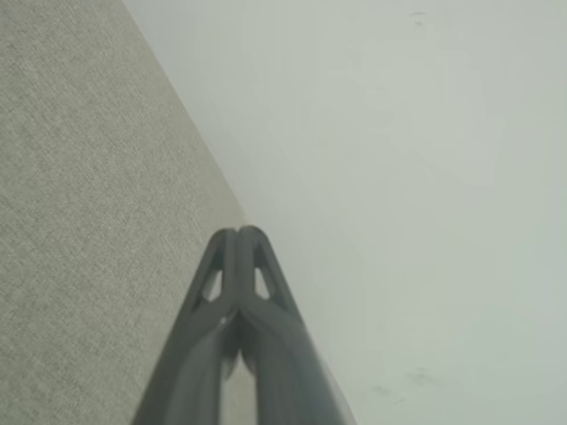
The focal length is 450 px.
What's the camera depth reading for point (320, 112)?
(A) 1742 millimeters
(B) 1033 millimeters
(C) 364 millimeters
(D) 613 millimeters
Answer:
D
Check if point (197, 232) is closer to camera than point (338, 32).
(A) No
(B) Yes
Answer:
B
Tell me the distance between point (338, 32) and point (385, 17).
(A) 57 millimeters
(B) 84 millimeters
Answer:
A
Point (478, 301) or point (385, 17), farther from camera?
(A) point (385, 17)
(B) point (478, 301)
Answer:
B
What's the depth to point (265, 85)?
(A) 1628 millimeters
(B) 981 millimeters
(C) 592 millimeters
Answer:
C
what is distance of point (347, 232) to the camera
(A) 5155 millimeters
(B) 1398 millimeters
(C) 728 millimeters
(D) 2684 millimeters
Answer:
C
